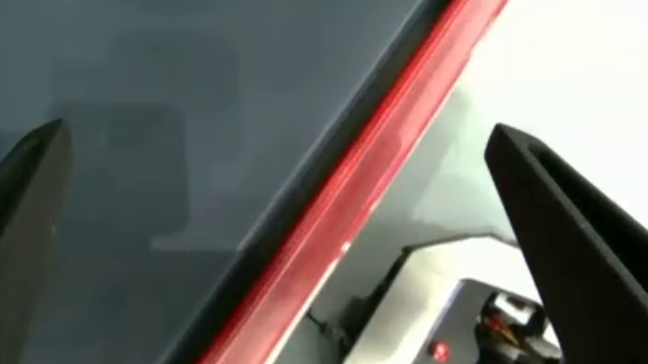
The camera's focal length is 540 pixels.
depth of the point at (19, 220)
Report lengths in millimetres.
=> 88mm
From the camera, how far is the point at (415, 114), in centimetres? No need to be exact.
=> 22cm
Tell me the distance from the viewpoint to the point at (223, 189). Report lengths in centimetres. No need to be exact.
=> 18cm
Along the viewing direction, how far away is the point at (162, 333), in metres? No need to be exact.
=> 0.17m
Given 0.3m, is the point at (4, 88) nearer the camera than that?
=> Yes
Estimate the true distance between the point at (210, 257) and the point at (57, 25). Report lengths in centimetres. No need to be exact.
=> 11cm
